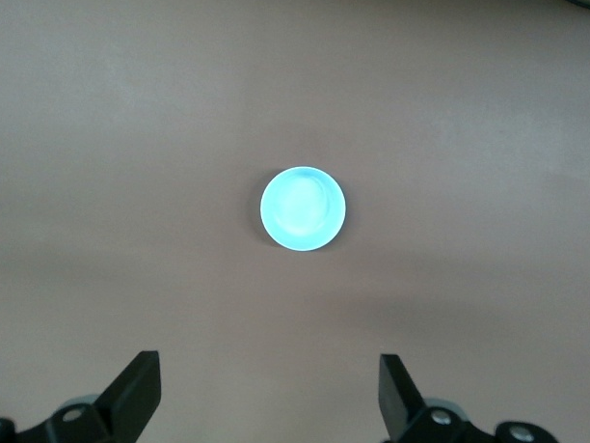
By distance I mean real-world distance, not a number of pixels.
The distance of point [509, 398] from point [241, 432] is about 47 cm.
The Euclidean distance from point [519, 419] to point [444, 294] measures 28 cm.
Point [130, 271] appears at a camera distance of 58 cm.
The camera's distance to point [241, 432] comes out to 63 cm.
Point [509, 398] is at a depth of 63 cm.
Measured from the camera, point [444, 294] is 60 cm away.
